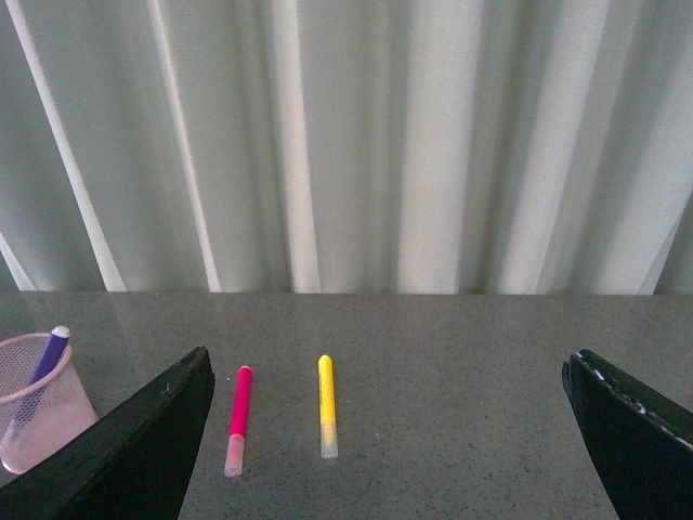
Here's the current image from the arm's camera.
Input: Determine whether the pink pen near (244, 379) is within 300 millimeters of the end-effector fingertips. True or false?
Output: false
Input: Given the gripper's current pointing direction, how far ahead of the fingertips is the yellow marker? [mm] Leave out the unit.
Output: 223
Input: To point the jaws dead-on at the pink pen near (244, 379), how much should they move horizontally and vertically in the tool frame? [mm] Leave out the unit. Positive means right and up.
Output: [-124, -282]
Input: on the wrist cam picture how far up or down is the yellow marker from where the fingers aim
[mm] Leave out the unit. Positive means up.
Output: -280
